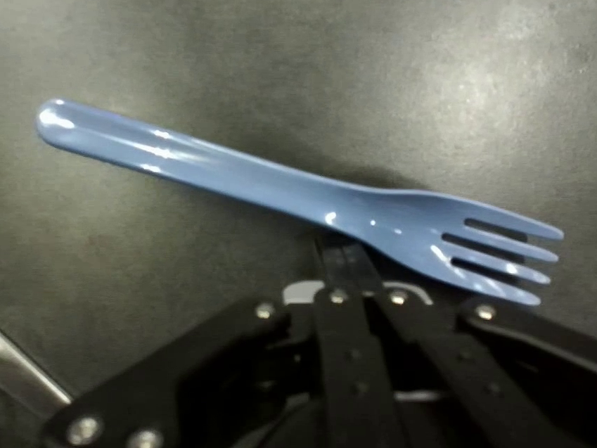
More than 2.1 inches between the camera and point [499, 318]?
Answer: yes
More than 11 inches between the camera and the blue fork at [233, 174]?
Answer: no
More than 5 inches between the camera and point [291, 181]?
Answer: yes
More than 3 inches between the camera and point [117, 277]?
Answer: yes
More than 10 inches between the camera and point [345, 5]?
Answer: no
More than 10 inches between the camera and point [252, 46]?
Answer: no
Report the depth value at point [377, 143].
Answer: 7.0 inches
